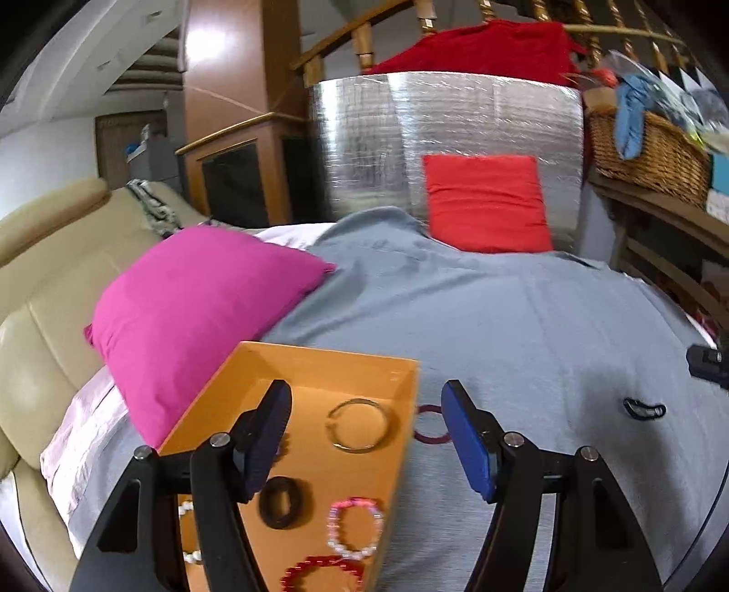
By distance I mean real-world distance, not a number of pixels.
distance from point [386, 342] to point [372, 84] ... 913 mm
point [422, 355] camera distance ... 348 mm
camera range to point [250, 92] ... 654 mm
